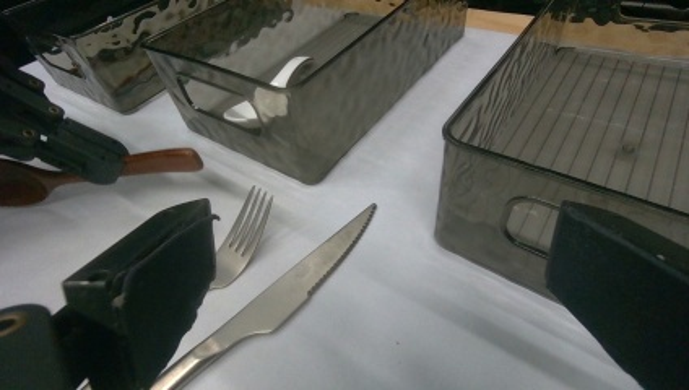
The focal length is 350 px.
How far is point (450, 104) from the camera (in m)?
0.29
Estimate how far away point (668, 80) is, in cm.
27.0
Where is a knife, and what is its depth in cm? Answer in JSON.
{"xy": [264, 314], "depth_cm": 18.3}
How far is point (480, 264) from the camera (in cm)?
18.6
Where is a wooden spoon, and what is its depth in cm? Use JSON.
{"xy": [30, 182], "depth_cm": 24.4}
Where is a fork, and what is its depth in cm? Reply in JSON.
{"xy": [233, 255], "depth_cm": 20.9}
